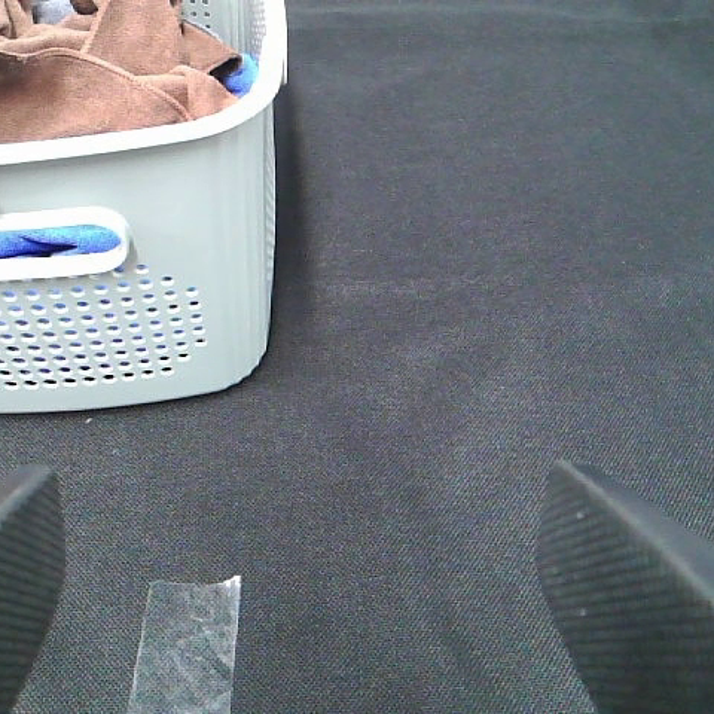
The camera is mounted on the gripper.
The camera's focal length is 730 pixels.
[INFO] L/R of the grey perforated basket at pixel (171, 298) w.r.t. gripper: left
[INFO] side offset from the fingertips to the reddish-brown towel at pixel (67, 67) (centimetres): 14 to the left
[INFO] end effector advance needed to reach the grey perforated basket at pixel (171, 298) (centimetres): 23
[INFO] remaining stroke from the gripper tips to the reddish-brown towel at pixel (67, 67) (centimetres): 38
